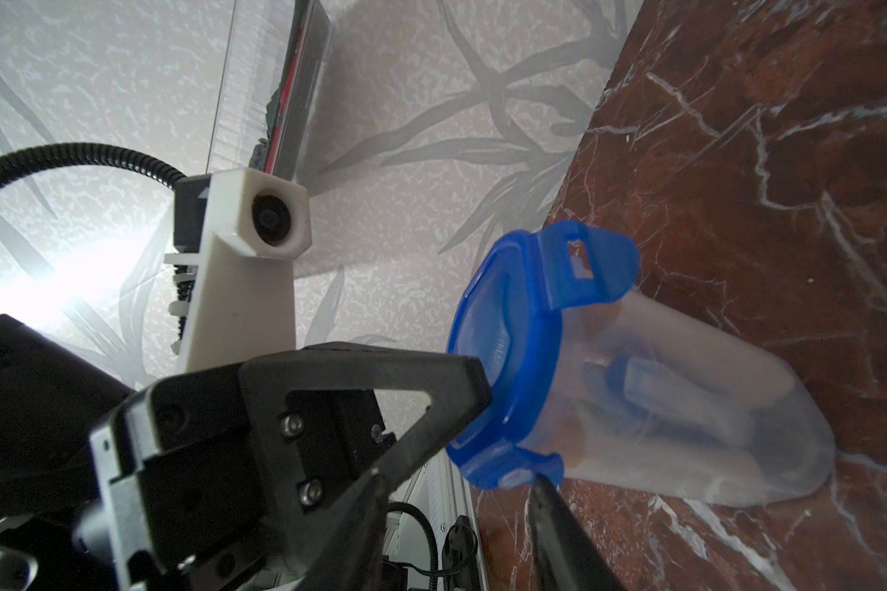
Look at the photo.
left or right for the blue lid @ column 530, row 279 right
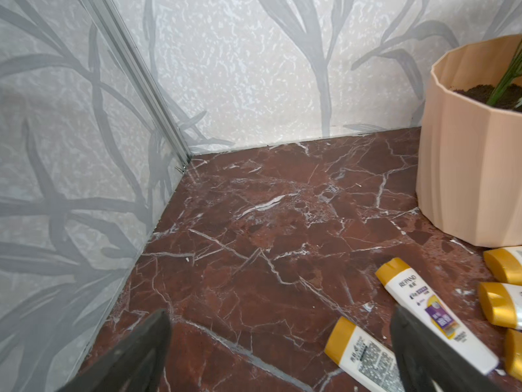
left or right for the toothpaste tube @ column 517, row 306 right
